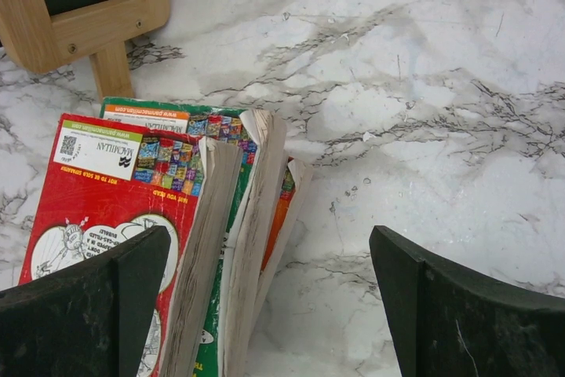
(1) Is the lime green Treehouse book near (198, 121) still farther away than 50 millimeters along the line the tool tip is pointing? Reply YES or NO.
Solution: YES
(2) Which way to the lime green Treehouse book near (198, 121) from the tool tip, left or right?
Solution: left
